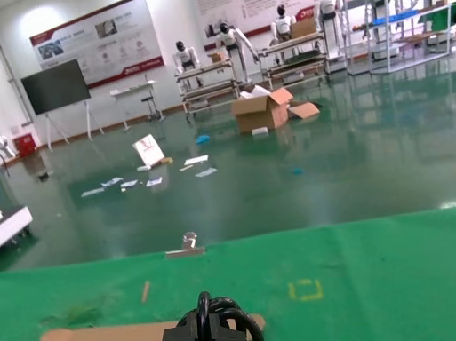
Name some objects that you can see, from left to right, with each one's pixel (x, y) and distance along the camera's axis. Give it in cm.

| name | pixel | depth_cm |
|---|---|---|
| red box | [25, 145] | 776.0 |
| black monitor | [64, 84] | 739.0 |
| small white table | [148, 85] | 728.9 |
| white robot | [185, 59] | 688.8 |
| white robot | [233, 39] | 652.0 |
| brown cardboard piece | [270, 112] | 399.6 |
| white robot | [281, 27] | 630.8 |
| brown cardboard piece | [305, 110] | 434.7 |
| brown cardboard piece | [307, 27] | 616.1 |

